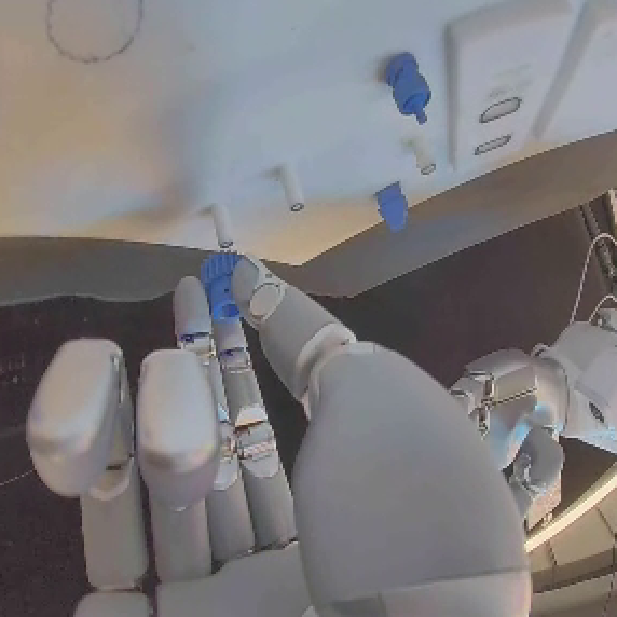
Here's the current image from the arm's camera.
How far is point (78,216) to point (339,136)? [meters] Just about 0.126m.
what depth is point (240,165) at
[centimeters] It's 13.3cm away.
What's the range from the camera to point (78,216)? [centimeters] Roughly 10.6cm from the viewpoint.
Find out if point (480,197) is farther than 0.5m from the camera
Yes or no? No
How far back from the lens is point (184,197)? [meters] Estimated at 0.136m.
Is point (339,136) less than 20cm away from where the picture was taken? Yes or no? Yes
